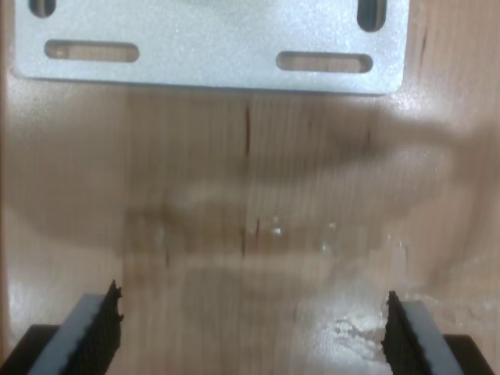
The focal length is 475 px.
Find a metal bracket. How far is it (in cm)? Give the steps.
Location: (211, 47)
Edge pixels: (15, 48), (405, 48)
Size in the image = 405 - 15 = 390 px
Real size: about 12.2 cm
Distance from the camera = focal length * real size / size in the image = 475 * 12.2 / 390 = 14.9 cm
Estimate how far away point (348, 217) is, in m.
0.163
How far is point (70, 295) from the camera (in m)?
0.168
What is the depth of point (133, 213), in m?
0.163
